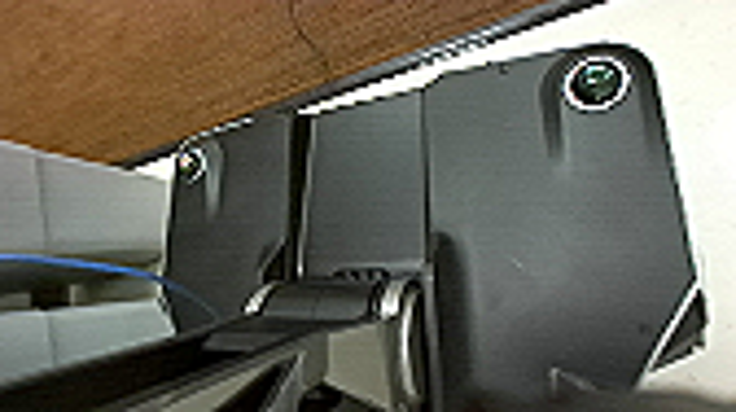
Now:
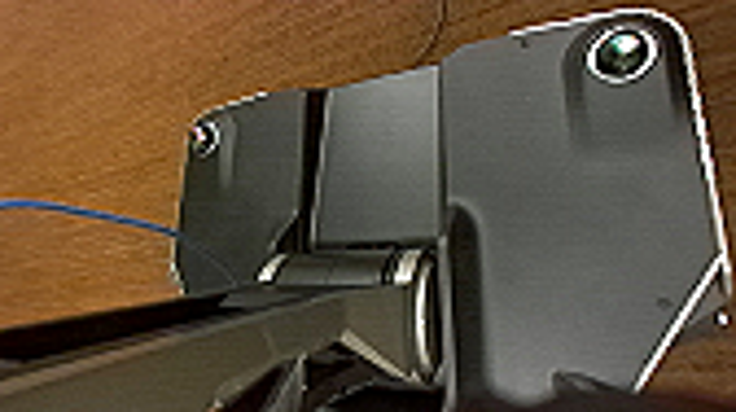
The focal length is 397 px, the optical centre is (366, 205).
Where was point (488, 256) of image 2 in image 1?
[472, 283]
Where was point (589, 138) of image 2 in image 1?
[567, 164]
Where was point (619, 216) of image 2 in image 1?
[599, 242]
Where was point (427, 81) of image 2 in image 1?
[409, 107]
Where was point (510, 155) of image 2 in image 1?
[491, 182]
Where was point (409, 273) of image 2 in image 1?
[396, 301]
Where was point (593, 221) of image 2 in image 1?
[573, 247]
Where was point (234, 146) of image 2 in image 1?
[221, 173]
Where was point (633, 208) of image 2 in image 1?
[611, 234]
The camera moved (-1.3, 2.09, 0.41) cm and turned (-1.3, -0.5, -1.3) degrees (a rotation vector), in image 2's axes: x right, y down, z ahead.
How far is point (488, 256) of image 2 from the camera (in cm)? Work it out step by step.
Match in image 1: (472, 283)
Lens distortion: small
Without the rotation = (472, 283) rotated by (1.3, 0.5, 1.3) degrees = (474, 276)
Disparity in y = 276 - 256 = 20 px
Pixels from centre = 276 - 205 = 71 px
Depth = (focal length · move down - pixels from centre · move ahead) / disparity = (397 · 2.09 - 71 · 0.41) / 20 = (829.73 - 29.11) / 20 = 800.62 / 20 = 40.0 cm
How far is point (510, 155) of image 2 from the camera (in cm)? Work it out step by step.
Match in image 1: (491, 182)
Lens distortion: small
Without the rotation = (491, 182) rotated by (1.3, 0.5, 1.3) degrees = (496, 176)
Disparity in y = 176 - 155 = 21 px
Pixels from centre = 176 - 205 = -29 px
Depth = (focal length · move down - pixels from centre · move ahead) / disparity = (397 · 2.09 - (-29) · 0.41) / 21 = (829.73 - (-11.89)) / 21 = 841.62 / 21 = 40.1 cm
